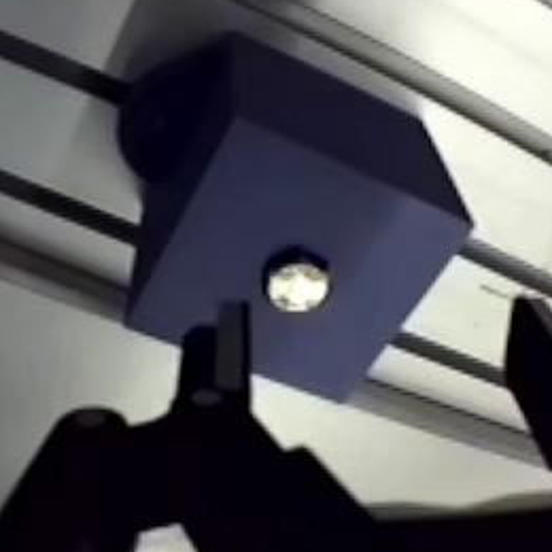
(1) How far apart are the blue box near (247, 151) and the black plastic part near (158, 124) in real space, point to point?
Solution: 2.7 in
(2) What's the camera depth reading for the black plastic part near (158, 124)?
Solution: 10.4 in
